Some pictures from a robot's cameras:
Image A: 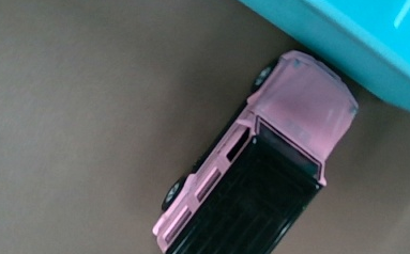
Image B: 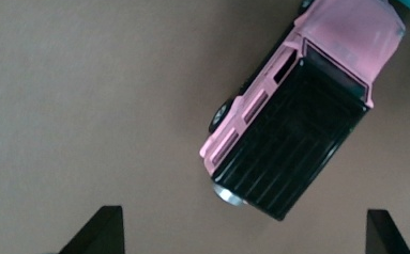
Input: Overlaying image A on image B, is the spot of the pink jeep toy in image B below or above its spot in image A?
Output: Above
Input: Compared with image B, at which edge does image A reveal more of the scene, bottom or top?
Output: Top
